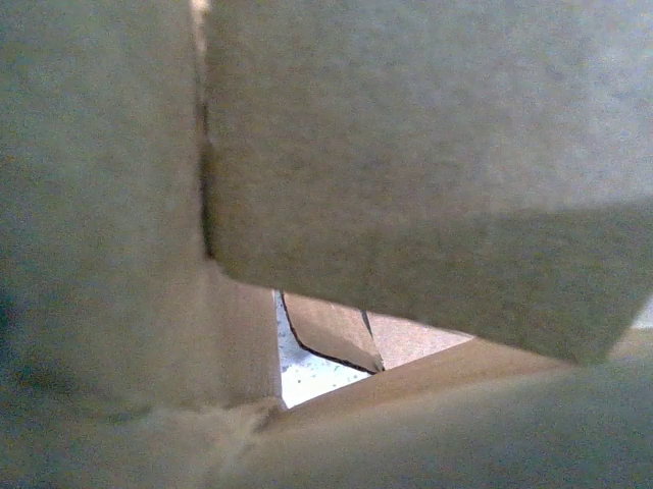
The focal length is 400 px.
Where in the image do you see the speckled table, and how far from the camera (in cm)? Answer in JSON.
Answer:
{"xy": [307, 372], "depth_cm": 18.1}

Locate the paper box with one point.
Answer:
(429, 153)

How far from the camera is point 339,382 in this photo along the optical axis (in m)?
0.183
